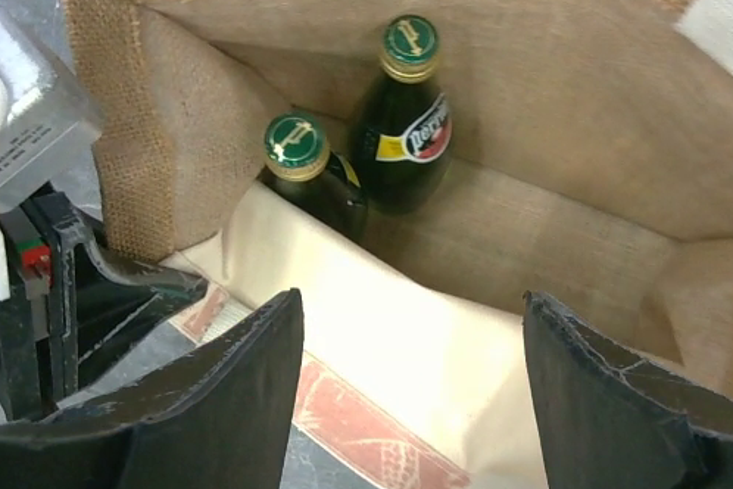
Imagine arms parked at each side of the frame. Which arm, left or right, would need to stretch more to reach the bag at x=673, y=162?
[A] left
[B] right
[A]
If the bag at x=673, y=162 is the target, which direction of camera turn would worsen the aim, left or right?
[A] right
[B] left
[B]
